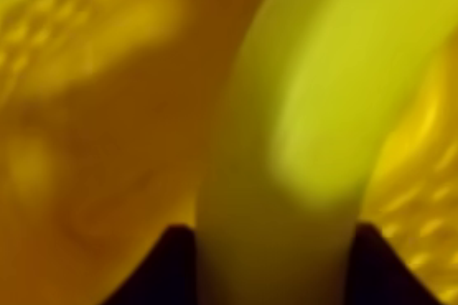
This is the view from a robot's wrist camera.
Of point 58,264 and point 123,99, point 123,99 is lower.
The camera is 25.7 centimetres above the table.
